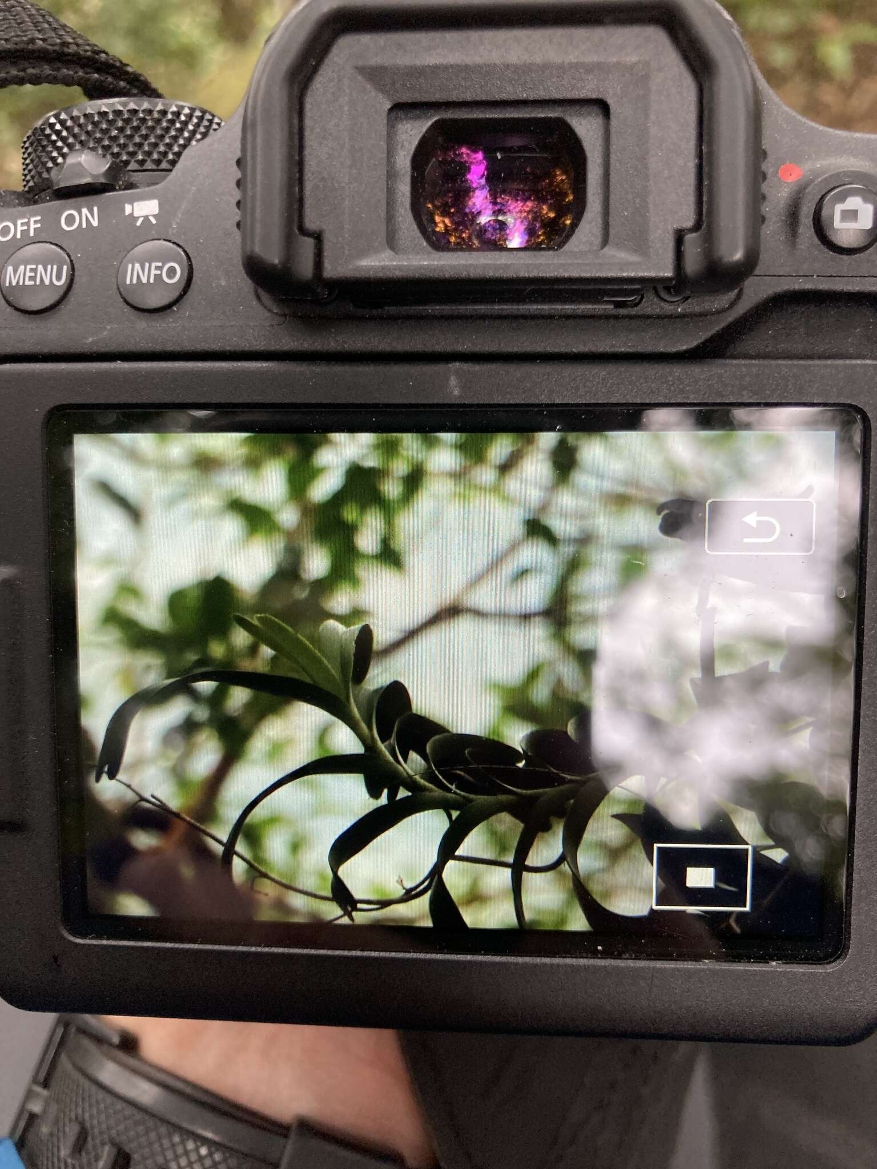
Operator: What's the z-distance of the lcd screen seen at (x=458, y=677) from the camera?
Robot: 131 mm
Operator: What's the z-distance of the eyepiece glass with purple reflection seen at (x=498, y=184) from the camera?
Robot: 127 mm
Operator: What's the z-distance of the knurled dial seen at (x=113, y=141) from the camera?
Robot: 132 mm
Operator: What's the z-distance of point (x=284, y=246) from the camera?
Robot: 122 mm
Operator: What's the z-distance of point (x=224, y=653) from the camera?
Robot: 132 mm
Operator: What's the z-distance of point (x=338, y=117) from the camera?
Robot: 122 mm
